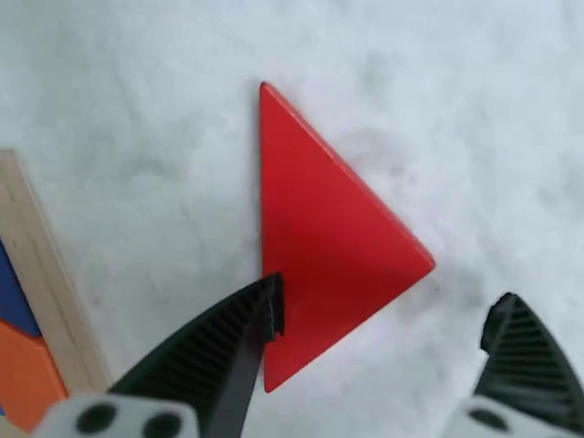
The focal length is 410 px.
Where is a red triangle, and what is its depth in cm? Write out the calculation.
Location: (345, 255)
Endpoints: (262, 237), (410, 234)
Size in the image = sqrt((410 - 262)^2 + (237 - 234)^2) = 148 px
Actual size ≈ 4.5 cm
Depth = focal length * actual size / size in the image = 410 * 4.5 / 148 = 12.5 cm
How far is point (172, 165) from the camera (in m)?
0.123
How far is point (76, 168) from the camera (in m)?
0.127
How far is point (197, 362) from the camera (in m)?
0.090
